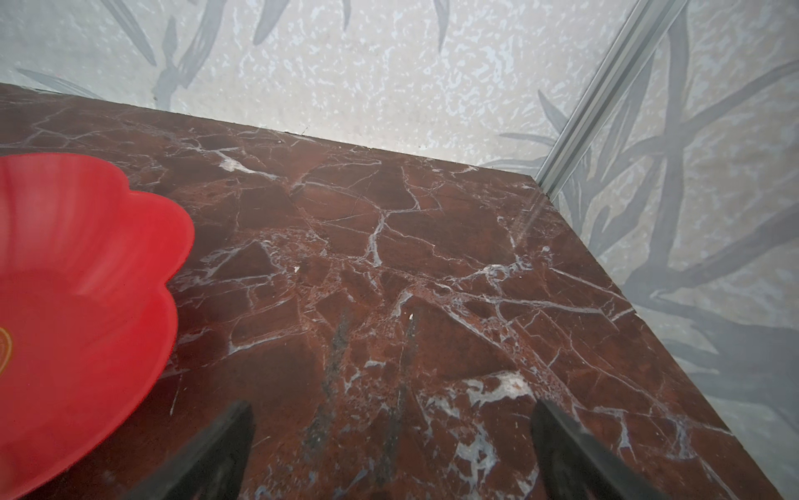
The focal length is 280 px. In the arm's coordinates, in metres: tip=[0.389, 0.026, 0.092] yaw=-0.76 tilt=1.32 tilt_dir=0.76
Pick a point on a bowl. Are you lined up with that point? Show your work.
Bowl: pixel (95, 242)
Where the gripper would land if lowered straight down: (357, 479)
Gap right in the image ≈ -0.189 m
Gap up in the image ≈ 0.112 m
Image right, in the arm's axes = (cos(yaw), sin(yaw)) = (cos(-0.76), sin(-0.76)) = (0.725, -0.689)
Image up, in the arm's axes = (-sin(yaw), cos(yaw)) = (0.689, 0.725)
Move = gap right × image right + gap up × image up = -0.189 × (0.725, -0.689) + 0.112 × (0.689, 0.725) = (-0.060, 0.211) m
Target = tip + move = (0.389, 0.026) + (-0.060, 0.211) = (0.329, 0.237) m
Distance to move = √((-0.060)² + 0.211²) = 0.219 m
Lined up (within 0.02 m)? 0.219 ≥ 0.02, so no
